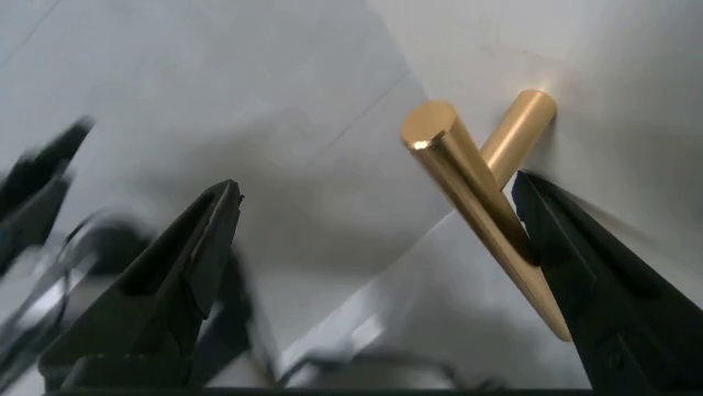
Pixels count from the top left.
> Distance between pixel <197, 99> and pixel <267, 111> please
In m, please.
Estimated: 0.107 m.
> Calculate the distance from pixel <350, 55> to pixel <345, 75>. In m, please.
0.032 m or so.
> Camera-to-pixel <350, 55> range? In m, please.
About 0.570 m.
